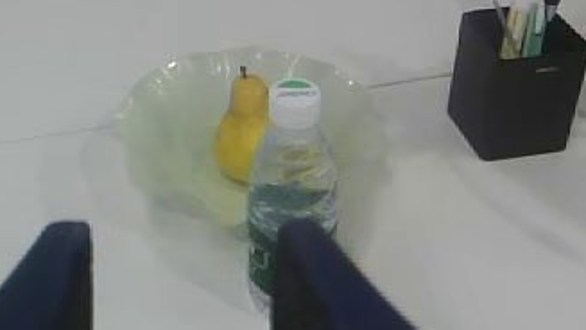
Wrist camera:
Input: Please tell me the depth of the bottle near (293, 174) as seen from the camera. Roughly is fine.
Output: 544 mm
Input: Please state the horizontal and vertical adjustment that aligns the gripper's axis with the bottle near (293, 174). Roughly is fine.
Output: 75 mm to the right, then 194 mm down
